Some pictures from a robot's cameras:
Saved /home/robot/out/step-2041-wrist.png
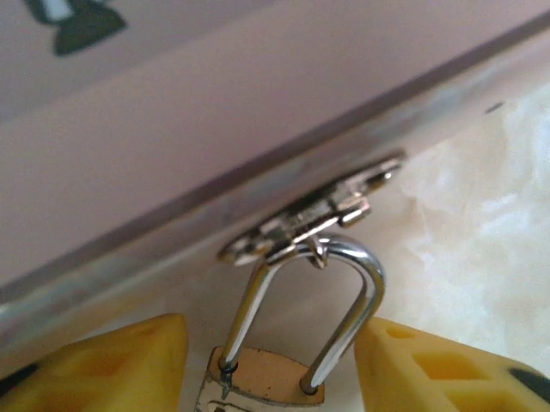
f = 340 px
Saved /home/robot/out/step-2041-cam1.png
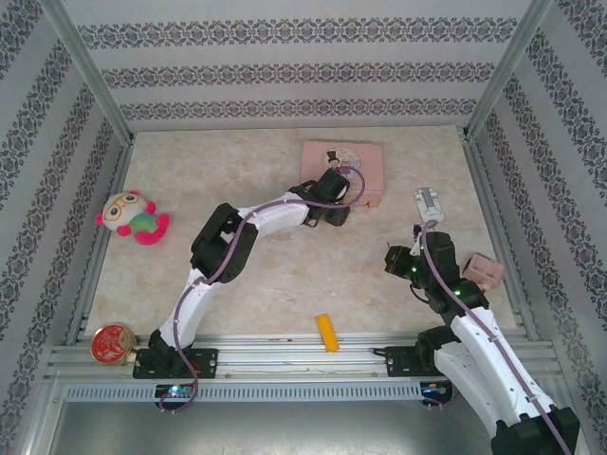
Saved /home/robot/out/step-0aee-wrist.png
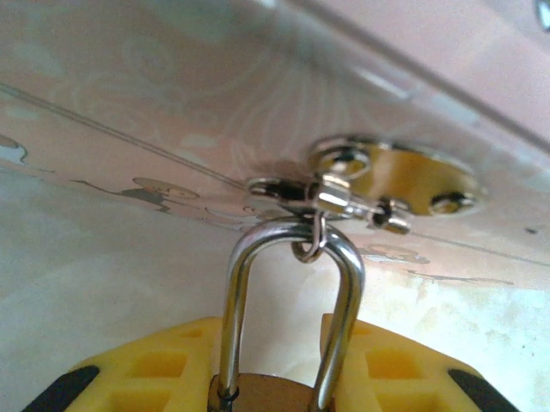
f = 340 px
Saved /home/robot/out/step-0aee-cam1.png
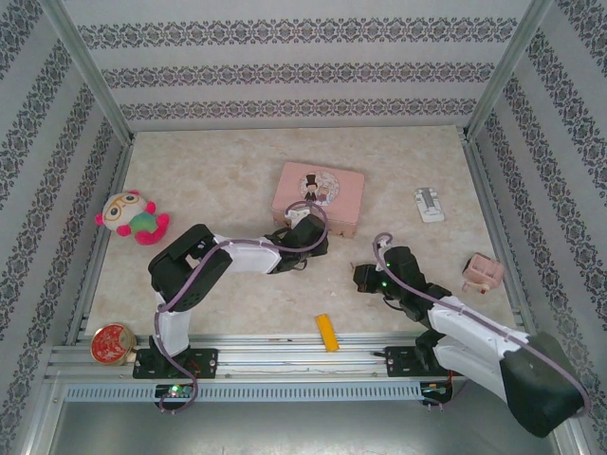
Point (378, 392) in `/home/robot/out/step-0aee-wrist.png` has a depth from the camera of 2 inches.
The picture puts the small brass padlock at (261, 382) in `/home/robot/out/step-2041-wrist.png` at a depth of 3 inches.
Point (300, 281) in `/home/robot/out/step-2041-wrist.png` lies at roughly 4 inches from the camera.
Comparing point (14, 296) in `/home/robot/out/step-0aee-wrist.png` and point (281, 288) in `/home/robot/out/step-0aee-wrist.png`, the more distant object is point (281, 288) in `/home/robot/out/step-0aee-wrist.png`.
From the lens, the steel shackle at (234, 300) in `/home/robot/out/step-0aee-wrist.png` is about 3 inches away.
